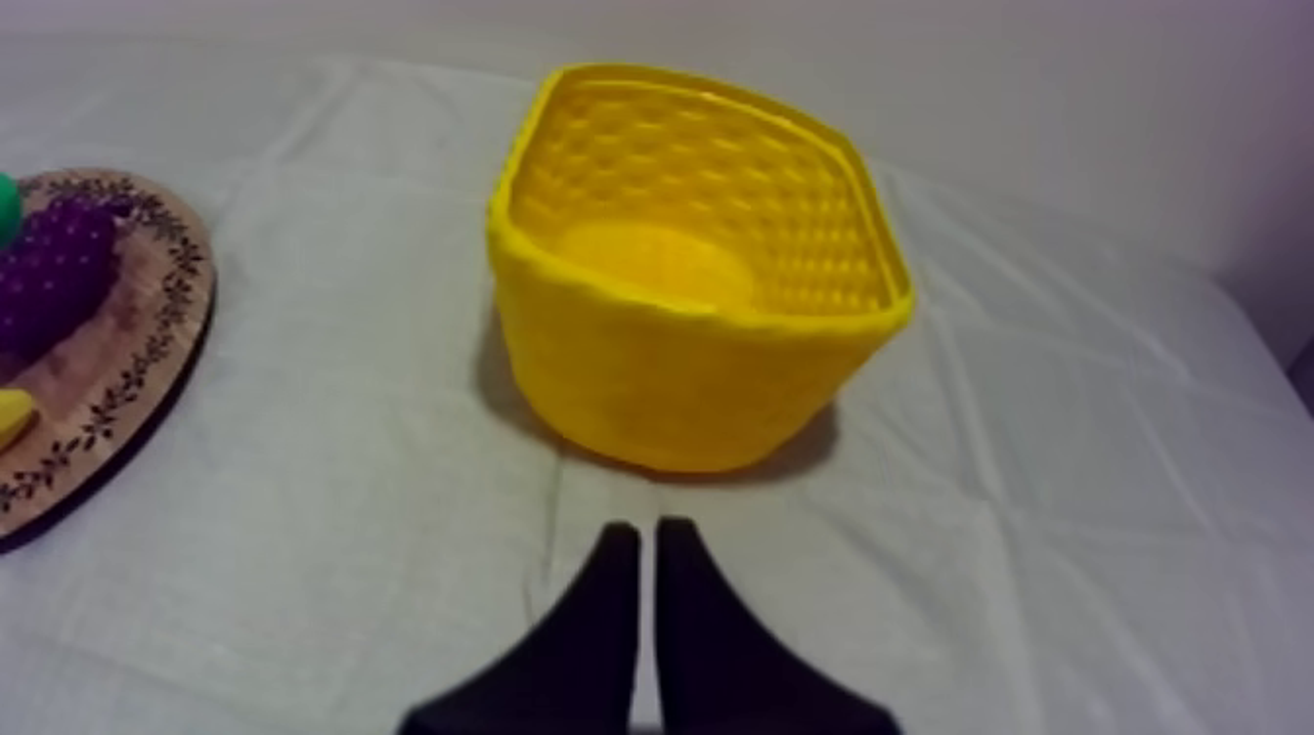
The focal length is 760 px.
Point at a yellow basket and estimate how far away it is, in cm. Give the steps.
Position in the image: (665, 372)
Edge pixels: (489, 200), (875, 351)
Size in pixels = sqrt((875 - 489)**2 + (351 - 200)**2) = 414 px
True size ~ 16.3 cm
Distance from the camera = focal length * true size / size in pixels = 760 * 16.3 / 414 = 29.9 cm
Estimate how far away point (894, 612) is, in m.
0.320
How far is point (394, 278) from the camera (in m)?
0.393
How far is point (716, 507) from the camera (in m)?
0.341
